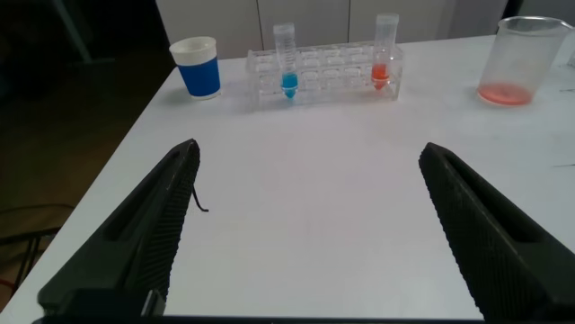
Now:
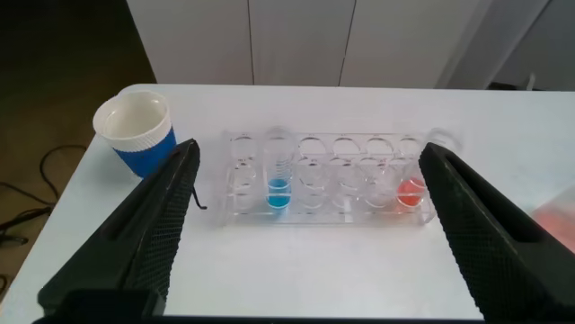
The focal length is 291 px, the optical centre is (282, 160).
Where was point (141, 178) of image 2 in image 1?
[194, 98]
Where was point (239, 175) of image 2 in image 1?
[262, 69]
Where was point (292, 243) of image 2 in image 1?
[301, 114]
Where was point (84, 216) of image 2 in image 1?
[158, 116]
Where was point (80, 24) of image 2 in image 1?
[125, 86]
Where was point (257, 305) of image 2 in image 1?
[278, 140]
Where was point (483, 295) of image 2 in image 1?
on the gripper
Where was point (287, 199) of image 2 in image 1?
[295, 82]
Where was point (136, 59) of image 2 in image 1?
hidden
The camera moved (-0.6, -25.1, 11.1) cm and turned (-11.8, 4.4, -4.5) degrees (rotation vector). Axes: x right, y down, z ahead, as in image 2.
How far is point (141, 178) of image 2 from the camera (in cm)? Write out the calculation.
In image 1: (194, 98)
Lens distortion: small
Corrected for the turn = (194, 98) rotated by (11.8, -4.4, 4.5) degrees = (170, 20)
Shift in y = 20 - 178 = -158 px
Pixels from centre = 20 - 160 = -140 px
Depth = (focal length × move down - pixels from centre × move ahead) / shift = (291 × (-25.1) - (-140) × 11.1) / (-158) = (-7304.1 - (-1554)) / (-158) = -5750.1 / (-158) = 36.4 cm
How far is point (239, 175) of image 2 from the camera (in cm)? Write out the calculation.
In image 1: (262, 69)
Lens distortion: small
Corrected for the turn = (262, 69) rotated by (11.8, -4.4, 4.5) degrees = (247, -6)
Shift in y = -6 - 175 = -181 px
Pixels from centre = -6 - 160 = -166 px
Depth = (focal length × move down - pixels from centre × move ahead) / shift = (291 × (-25.1) - (-166) × 11.1) / (-181) = (-7304.1 - (-1842.6)) / (-181) = -5461.5 / (-181) = 30.2 cm
